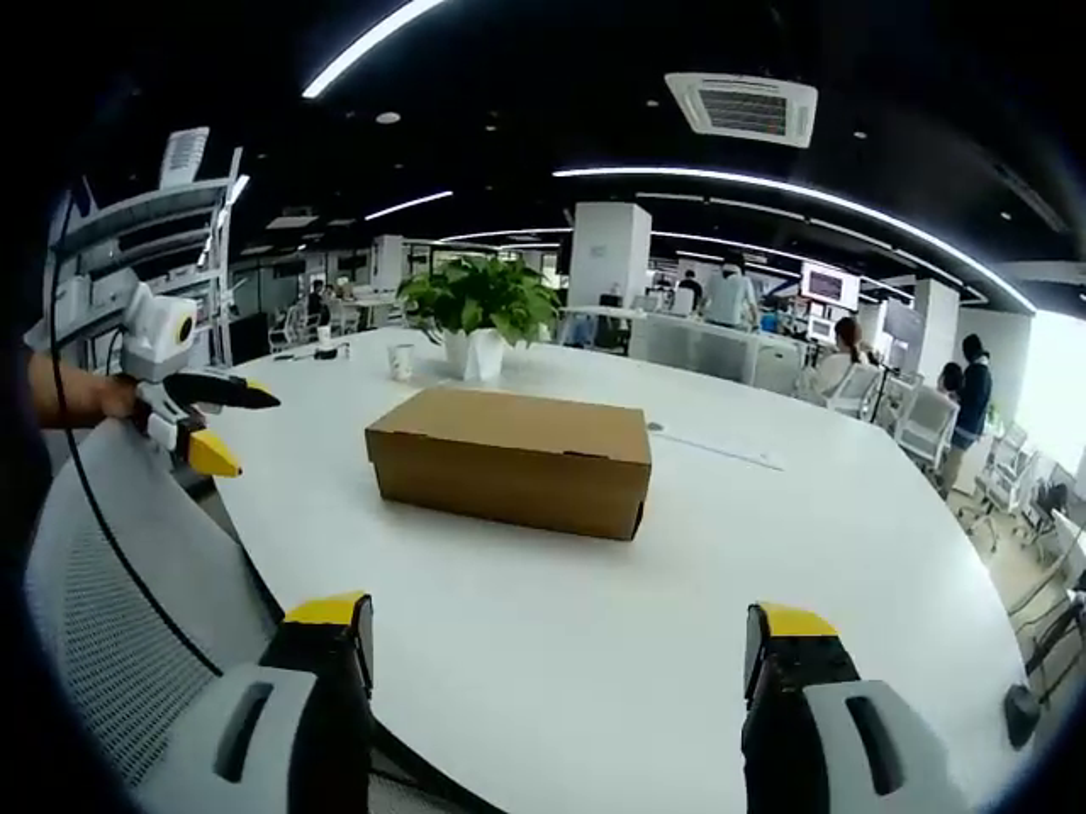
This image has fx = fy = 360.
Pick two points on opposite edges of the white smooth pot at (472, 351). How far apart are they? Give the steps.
Physical size ~ 14.0 cm
Opposite edges: (446, 357), (502, 354)
Size in pixels = sqrt((502 - 446)**2 + (357 - 354)**2) = 56 px
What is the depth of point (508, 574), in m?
0.299
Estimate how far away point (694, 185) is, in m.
3.914
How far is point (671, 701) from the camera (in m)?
0.186
